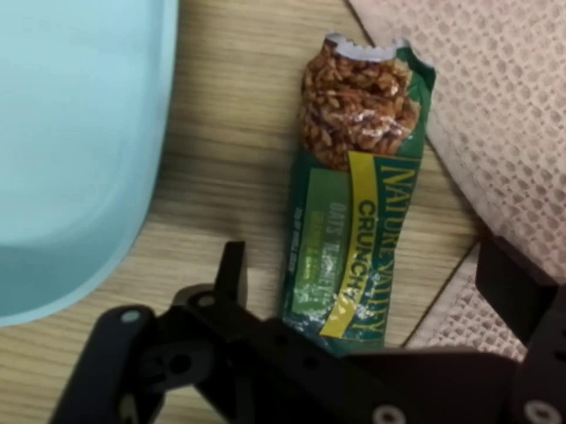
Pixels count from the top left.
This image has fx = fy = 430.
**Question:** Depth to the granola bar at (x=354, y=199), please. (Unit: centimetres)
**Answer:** The granola bar at (x=354, y=199) sits about 13.6 cm away.

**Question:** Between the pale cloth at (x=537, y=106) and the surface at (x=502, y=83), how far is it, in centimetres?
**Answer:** Straight line: 1.6 cm.

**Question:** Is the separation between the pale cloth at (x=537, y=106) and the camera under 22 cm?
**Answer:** Yes

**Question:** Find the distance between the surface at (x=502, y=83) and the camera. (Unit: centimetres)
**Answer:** Roughly 14.9 cm.

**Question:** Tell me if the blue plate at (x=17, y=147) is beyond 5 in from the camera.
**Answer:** Yes

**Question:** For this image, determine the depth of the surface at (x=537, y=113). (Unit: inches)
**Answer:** Somewhere near 6.1 in.

